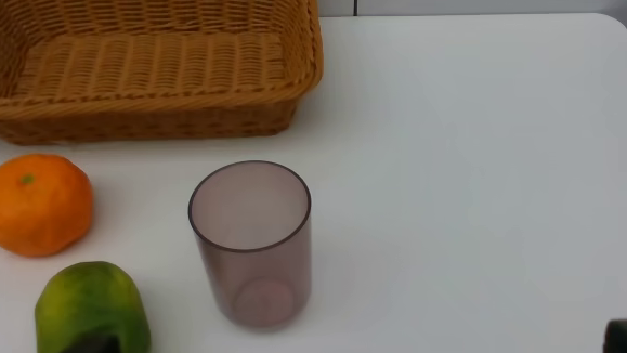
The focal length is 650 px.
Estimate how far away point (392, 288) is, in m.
0.450
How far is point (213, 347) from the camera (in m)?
0.418
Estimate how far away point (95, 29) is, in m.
0.656
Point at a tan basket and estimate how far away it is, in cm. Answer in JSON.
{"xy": [200, 49], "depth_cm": 64.9}
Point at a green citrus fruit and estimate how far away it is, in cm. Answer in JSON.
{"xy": [92, 297], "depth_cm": 37.4}
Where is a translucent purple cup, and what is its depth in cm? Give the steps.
Location: (250, 208)
Edges: (249, 161), (249, 326)
Apparent size = 326 - 161 = 165 px
Actual size ≈ 10.5 cm
Depth = focal length * actual size / apparent size = 650 * 10.5 / 165 = 41.4 cm
